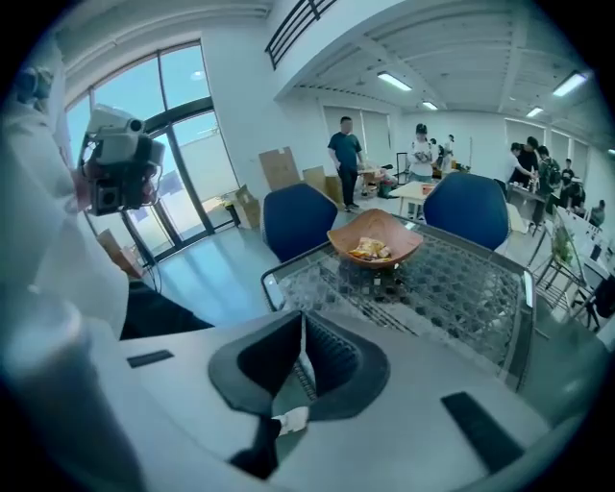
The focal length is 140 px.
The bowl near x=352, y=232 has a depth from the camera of 470 mm.
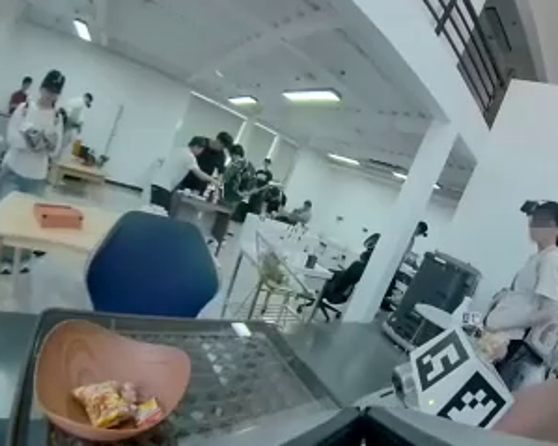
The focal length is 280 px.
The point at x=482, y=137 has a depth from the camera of 2887 mm.
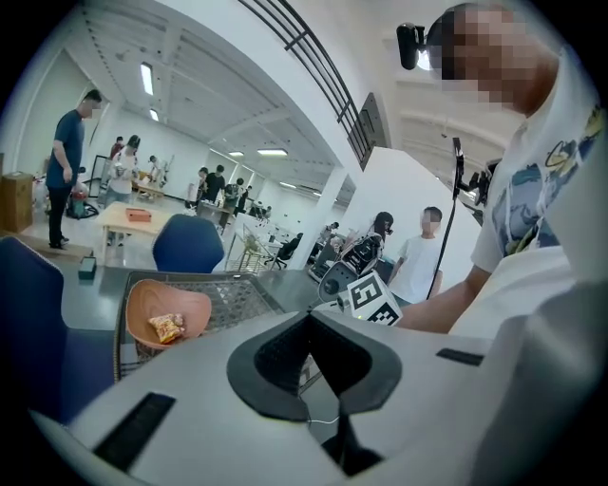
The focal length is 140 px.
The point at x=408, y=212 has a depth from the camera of 2637 mm.
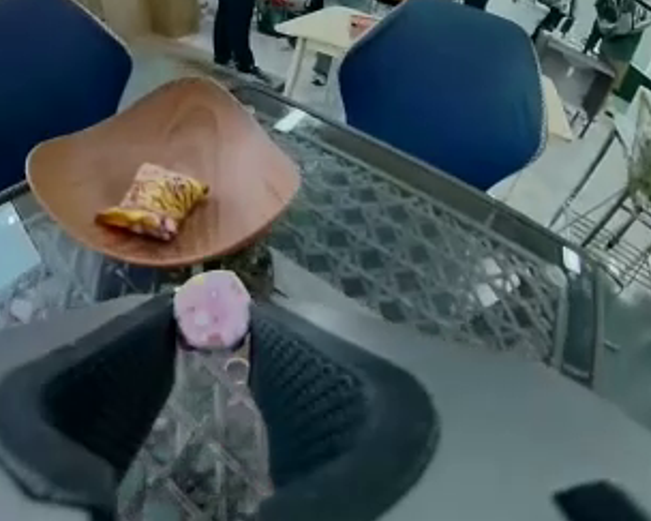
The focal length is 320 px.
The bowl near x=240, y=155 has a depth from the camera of 332 mm.
